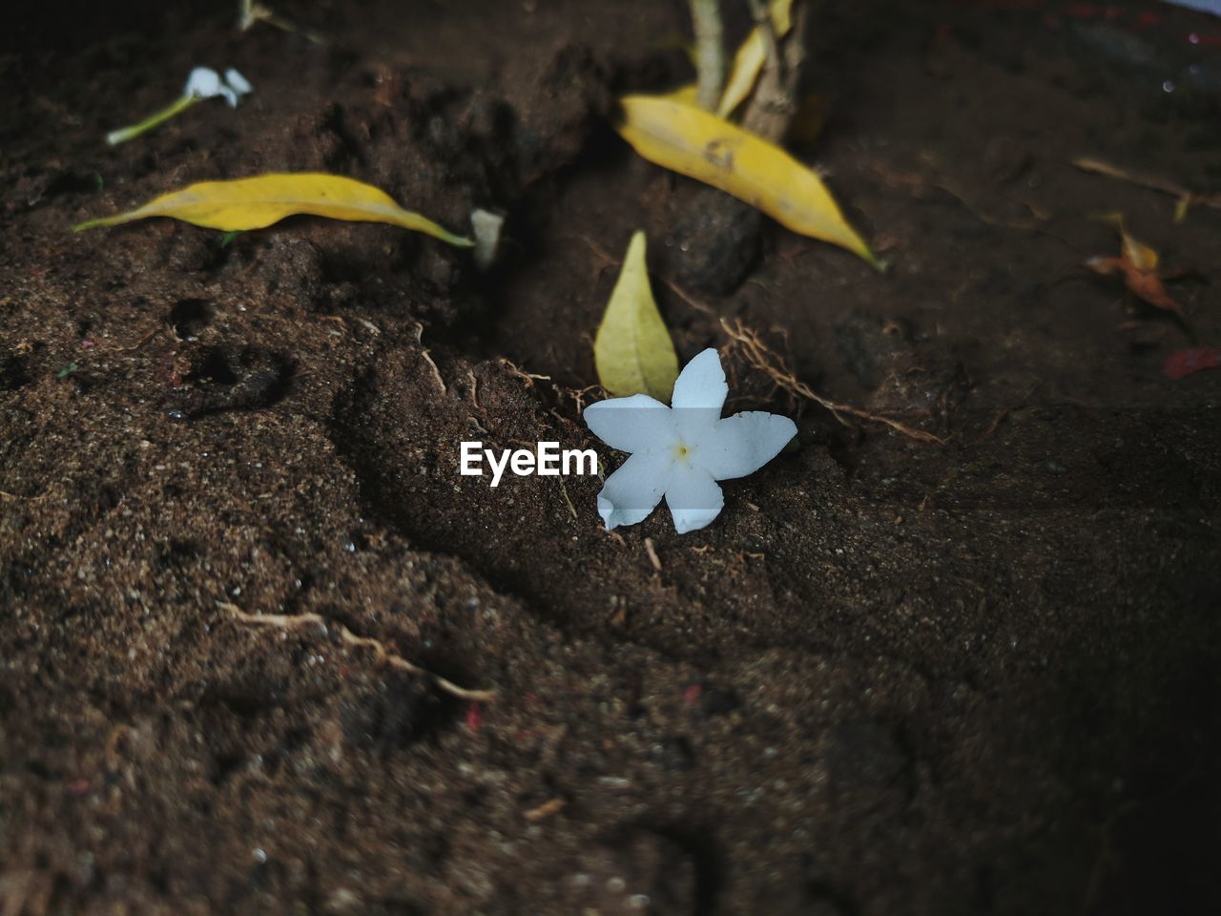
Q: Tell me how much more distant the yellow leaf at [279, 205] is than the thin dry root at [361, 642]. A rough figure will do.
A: 0.07 m.
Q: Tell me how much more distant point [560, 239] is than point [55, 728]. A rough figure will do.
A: 0.12 m.
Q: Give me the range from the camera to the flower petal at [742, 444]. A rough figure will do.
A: 0.25 m.
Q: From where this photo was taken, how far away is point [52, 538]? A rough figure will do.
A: 0.24 m.
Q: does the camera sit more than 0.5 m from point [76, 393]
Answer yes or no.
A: No.
